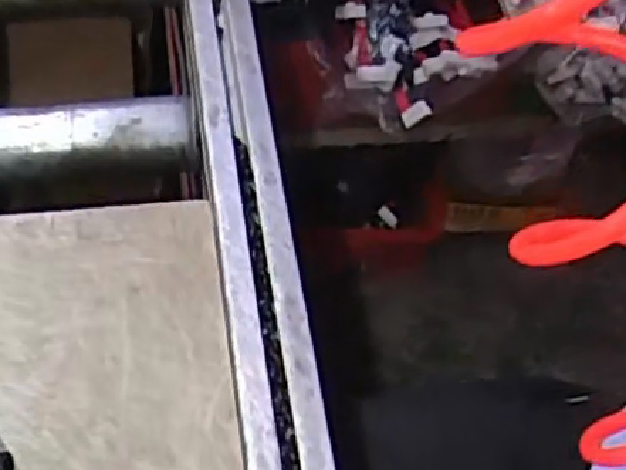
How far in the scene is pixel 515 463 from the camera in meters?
0.606

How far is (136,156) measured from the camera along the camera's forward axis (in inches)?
20.68

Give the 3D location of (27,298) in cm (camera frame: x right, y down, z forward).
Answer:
(-14.5, 3.3, 43.1)

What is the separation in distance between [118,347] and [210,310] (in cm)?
4.9

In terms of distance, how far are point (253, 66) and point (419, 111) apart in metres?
0.345

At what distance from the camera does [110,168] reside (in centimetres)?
52.9

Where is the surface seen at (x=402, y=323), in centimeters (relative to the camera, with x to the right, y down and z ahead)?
(12.4, 12.5, 128.6)

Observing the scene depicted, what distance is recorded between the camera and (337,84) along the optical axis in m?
0.912

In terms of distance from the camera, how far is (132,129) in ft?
1.691

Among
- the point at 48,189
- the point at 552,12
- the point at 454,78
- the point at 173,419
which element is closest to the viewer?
the point at 552,12

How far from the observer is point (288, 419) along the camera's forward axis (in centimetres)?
42.7

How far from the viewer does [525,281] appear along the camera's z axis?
1339 mm

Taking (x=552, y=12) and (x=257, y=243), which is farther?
(x=257, y=243)

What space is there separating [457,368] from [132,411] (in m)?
0.952

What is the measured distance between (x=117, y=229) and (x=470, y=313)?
0.923 metres

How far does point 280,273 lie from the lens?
17.92 inches

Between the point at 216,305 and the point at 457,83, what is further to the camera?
the point at 457,83

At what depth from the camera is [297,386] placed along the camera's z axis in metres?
0.425

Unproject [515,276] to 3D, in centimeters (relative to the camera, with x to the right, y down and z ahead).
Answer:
(29.0, 5.8, 132.9)

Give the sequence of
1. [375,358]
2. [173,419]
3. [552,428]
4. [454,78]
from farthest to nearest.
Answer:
[375,358] > [454,78] > [552,428] > [173,419]

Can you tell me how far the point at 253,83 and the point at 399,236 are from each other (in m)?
0.772

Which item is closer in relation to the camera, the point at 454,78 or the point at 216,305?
the point at 216,305

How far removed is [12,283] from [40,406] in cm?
6.9
